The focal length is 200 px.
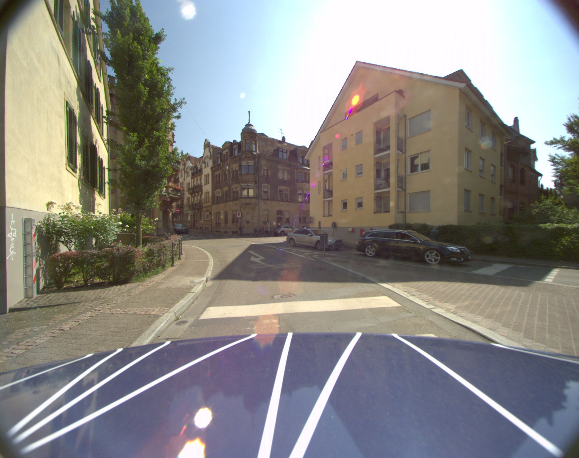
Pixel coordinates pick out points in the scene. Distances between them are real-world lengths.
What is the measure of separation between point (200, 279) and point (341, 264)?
5406 mm

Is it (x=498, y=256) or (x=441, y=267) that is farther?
(x=498, y=256)

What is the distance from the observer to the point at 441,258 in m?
8.00

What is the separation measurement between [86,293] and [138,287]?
960mm

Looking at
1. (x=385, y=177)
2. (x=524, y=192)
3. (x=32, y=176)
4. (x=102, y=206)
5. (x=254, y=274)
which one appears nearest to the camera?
(x=32, y=176)

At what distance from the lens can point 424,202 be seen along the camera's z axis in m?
14.3

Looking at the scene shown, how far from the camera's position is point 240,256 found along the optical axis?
1158cm

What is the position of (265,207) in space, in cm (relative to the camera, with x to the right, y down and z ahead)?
(-388, -359, 3088)

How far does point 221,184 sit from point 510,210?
37619 mm

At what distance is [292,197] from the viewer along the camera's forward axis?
112ft

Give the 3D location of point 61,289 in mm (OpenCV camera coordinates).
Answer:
(-5042, 1283, 4480)

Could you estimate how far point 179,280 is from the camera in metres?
5.96

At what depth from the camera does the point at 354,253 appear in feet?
41.6

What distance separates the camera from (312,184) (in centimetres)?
2399

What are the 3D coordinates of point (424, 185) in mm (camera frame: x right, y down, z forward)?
(9377, -3164, 14223)

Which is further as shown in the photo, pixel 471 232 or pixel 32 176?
pixel 471 232

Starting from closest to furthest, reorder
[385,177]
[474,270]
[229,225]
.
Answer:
[474,270], [385,177], [229,225]

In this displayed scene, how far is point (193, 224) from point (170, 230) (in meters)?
20.8

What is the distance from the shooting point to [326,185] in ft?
74.6

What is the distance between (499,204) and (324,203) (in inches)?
622

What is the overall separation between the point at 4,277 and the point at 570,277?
14578 mm

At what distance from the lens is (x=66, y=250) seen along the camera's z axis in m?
4.98

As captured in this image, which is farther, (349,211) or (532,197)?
(532,197)
